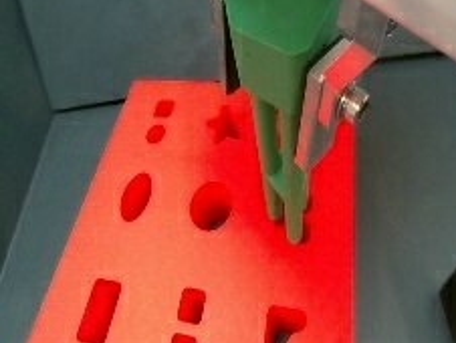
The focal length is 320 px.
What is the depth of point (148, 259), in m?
0.246
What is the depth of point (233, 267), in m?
0.234
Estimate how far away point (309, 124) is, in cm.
12.1
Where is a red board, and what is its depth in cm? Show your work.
Pixel: (172, 289)
Endpoints: (76, 224), (353, 305)
Apparent span = sqrt((353 - 76)**2 + (305 - 224)**2) = 289 px
Physical span ~ 22.8 cm
Distance from the camera = focal length * physical span / apparent span = 320 * 22.8 / 289 = 25.2 cm
